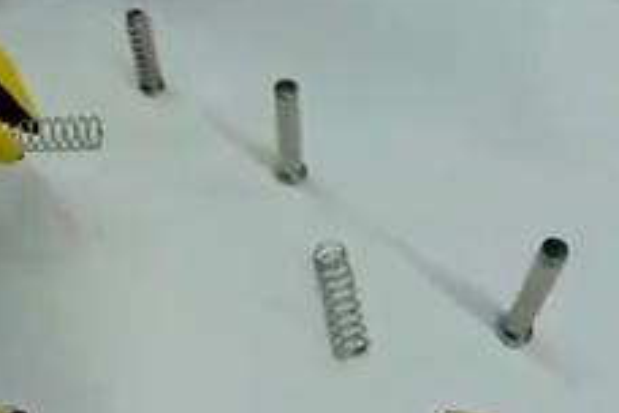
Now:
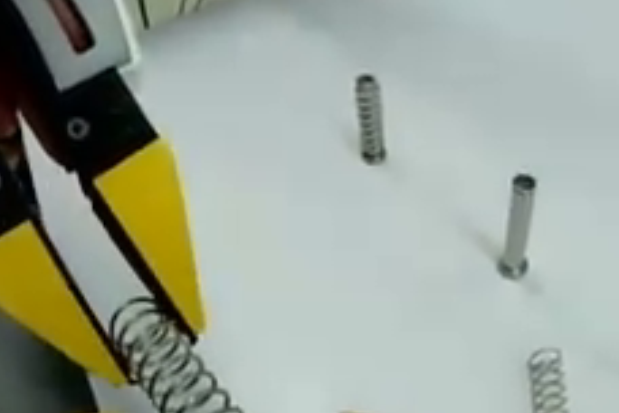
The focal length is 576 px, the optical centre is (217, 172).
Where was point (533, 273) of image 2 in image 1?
[313, 178]
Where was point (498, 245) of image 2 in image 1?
[273, 154]
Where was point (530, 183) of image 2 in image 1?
[293, 86]
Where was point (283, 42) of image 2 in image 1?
out of view
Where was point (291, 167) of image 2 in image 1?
[74, 106]
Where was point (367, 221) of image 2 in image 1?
[146, 147]
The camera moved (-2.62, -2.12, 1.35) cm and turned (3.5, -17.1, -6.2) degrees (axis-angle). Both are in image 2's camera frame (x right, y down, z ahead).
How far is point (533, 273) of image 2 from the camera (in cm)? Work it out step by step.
Same point in image 1: (313, 178)
Lens distortion: too large to triangulate
Depth ≈ 25.9 cm
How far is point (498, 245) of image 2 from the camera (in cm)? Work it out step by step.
Same point in image 1: (273, 154)
Lens distortion: too large to triangulate
Depth ≈ 28.0 cm
